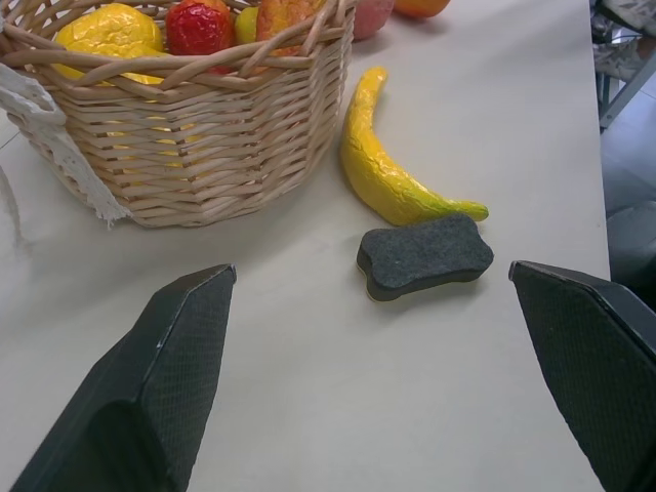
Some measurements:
> What is the direct line distance between the spot at 176,67 and the spot at 458,75, in centimeters?
approximately 26.0 centimeters
> Tell me the distance between the camera and the spot at 458,75. In centimeters, please.
approximately 34.0 centimeters
> Which is nearer to the camera, would you say: the spot at 409,291 or the spot at 377,223?
the spot at 409,291
> How much distance separates the camera from the spot at 176,67, in centimeters?
approximately 15.9 centimeters
> Judge whether the spot at 195,134 lies more than 30 centimeters away from the camera.
no
> Can you see whether the spot at 226,204 or the spot at 76,107 is farther from the camera?
the spot at 226,204
> Find the real distance, not the image one, between the spot at 409,291 and the spot at 377,223. In centimeters, please.
approximately 5.3 centimeters
> The spot at 195,134 is how far from the spot at 226,204, in centimeters?
approximately 4.9 centimeters
